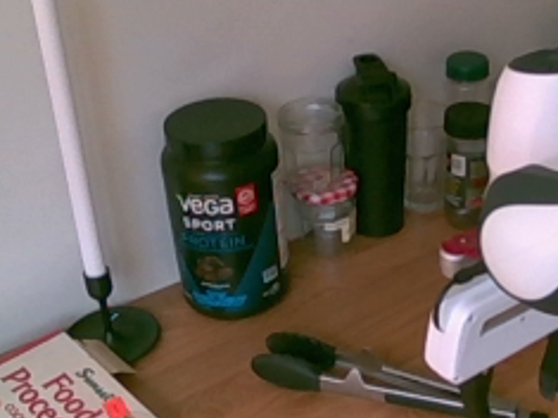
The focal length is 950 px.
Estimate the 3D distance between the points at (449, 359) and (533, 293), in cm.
16.2
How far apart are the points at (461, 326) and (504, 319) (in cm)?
5.2
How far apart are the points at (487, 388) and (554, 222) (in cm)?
26.9
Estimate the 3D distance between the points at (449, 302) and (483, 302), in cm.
2.6
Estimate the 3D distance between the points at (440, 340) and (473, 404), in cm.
10.3
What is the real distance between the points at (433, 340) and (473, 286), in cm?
5.6
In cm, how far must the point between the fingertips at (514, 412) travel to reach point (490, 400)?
6.5
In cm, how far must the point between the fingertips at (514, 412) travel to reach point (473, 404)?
6.6
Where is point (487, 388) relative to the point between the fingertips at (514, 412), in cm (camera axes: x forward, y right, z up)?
-6.4, -3.1, 3.5
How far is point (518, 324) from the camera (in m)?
0.779
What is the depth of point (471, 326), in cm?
73.9
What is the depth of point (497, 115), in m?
0.703
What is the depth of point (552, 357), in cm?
86.4
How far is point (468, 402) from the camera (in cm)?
82.4
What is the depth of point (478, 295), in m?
0.738
